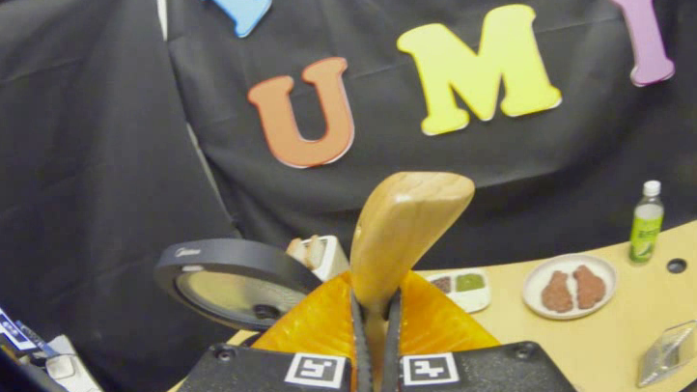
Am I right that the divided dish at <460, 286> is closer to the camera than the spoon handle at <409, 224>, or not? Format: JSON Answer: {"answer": false}
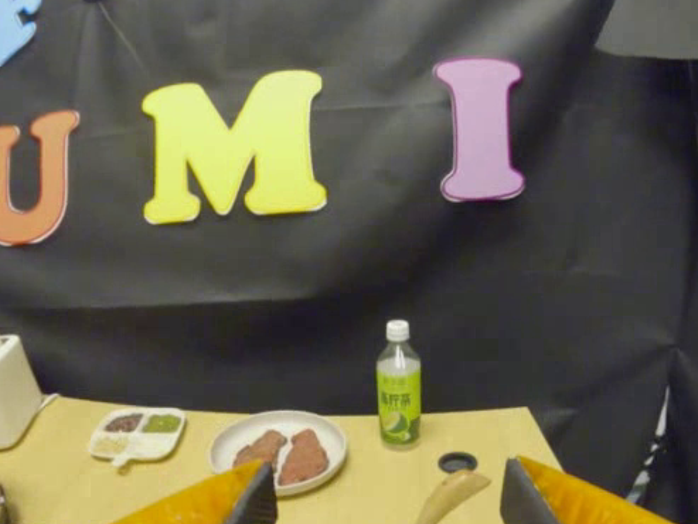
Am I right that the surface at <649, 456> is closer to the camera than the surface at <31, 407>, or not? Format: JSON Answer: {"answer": false}
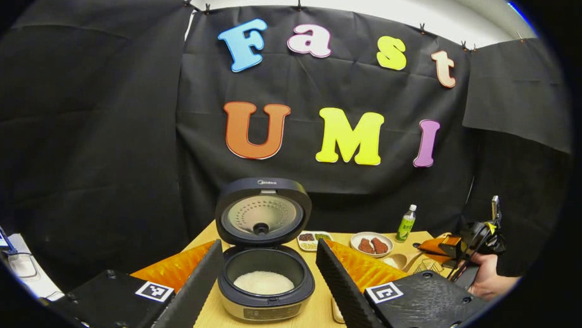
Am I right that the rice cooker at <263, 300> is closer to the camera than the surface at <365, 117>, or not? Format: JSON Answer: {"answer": true}
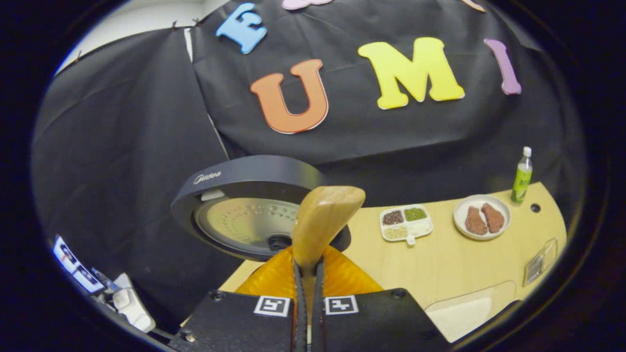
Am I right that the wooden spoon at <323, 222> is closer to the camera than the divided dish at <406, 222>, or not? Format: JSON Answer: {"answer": true}
